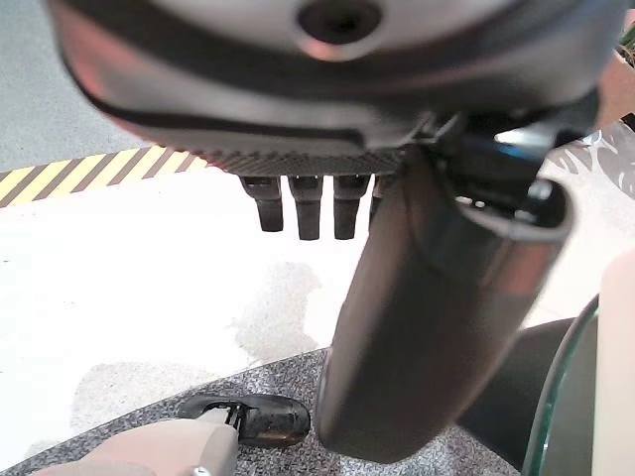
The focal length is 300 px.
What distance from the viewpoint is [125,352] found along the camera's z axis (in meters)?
0.52

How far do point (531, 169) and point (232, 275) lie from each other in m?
0.60

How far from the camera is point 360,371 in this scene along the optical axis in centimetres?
8.3

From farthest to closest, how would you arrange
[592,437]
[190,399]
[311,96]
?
1. [190,399]
2. [592,437]
3. [311,96]

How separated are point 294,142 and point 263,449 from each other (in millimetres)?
553

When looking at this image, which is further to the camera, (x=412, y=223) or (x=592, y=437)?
(x=592, y=437)

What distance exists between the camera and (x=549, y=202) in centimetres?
6.1

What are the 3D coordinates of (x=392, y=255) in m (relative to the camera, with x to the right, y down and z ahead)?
(0.014, 0.000, 0.069)

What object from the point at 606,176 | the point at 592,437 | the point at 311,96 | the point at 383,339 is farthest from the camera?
the point at 606,176

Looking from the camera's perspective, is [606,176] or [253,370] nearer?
[253,370]

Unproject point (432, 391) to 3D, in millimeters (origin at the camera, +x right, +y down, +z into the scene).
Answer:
(26, 35, 78)

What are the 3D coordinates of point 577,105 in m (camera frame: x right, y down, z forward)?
(0.043, -0.026, 0.052)

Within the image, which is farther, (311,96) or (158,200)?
(158,200)

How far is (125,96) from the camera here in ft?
0.17

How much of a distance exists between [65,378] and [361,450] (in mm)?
603

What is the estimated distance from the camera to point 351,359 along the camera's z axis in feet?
0.28

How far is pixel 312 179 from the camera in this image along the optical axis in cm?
14.3

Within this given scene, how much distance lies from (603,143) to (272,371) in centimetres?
133.1

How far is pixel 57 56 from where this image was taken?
2.287ft

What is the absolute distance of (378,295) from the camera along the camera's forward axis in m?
0.07

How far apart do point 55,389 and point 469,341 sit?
25.80 inches

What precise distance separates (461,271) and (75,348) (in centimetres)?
65.5

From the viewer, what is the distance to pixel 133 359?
518mm
